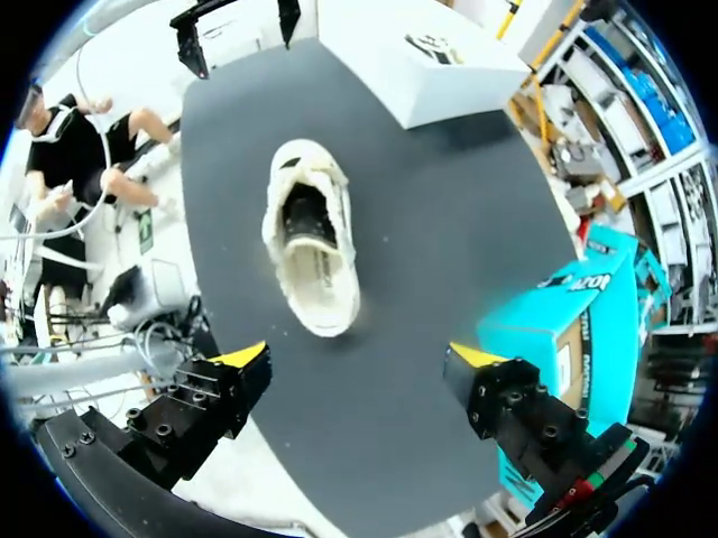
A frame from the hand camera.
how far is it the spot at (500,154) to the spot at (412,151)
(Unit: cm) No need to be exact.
19 cm
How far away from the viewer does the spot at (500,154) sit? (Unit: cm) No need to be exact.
36 cm
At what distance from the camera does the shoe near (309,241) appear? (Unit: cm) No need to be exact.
24 cm
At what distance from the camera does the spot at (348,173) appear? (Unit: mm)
333 mm
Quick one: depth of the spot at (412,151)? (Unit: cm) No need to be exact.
35 cm
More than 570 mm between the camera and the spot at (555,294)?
No
